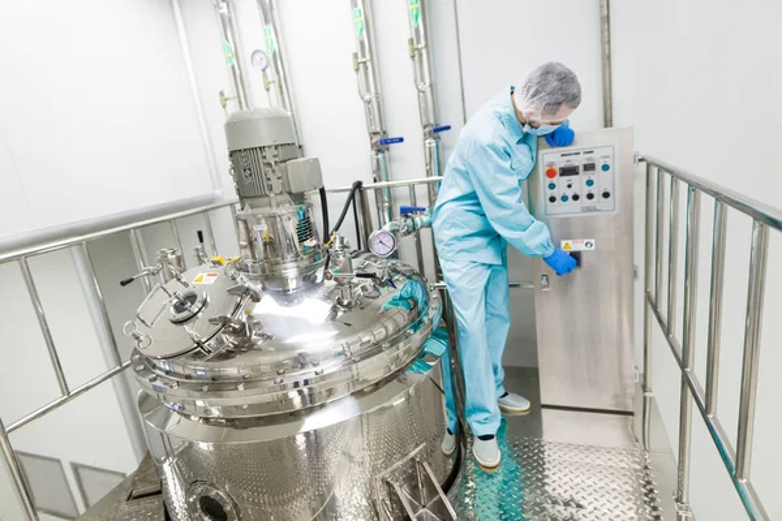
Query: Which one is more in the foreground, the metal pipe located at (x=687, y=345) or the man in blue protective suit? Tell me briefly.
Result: Pretty sure it's the metal pipe.
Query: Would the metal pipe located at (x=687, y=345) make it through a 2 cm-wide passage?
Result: No.
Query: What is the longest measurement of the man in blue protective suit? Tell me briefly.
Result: Roughly 161 cm at its longest.
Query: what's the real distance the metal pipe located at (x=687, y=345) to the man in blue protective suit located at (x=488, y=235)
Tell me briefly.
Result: My estimate is 88 cm.
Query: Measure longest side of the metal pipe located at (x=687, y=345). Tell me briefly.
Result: It measures roughly 99 cm.
